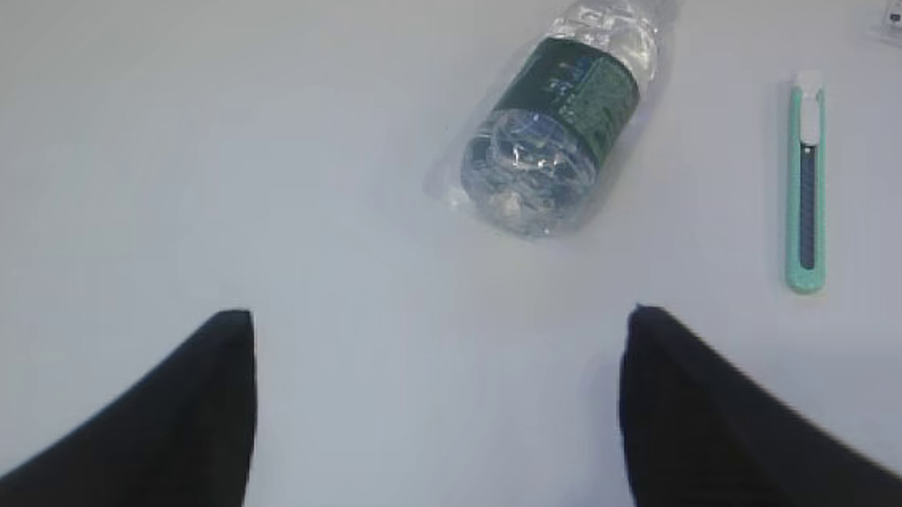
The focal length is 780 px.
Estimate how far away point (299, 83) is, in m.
0.460
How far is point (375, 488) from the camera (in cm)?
32.1
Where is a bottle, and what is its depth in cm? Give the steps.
Position in the image: (534, 161)
Edge pixels: (521, 70), (625, 123)
Size in the image = √((625 − 521)² + (123 − 70)²) = 117 px
Actual size ≈ 5.5 cm
Distance = focal length × actual size ÷ size in the image = 780 × 5.5 ÷ 117 = 36.7 cm
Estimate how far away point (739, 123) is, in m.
0.413
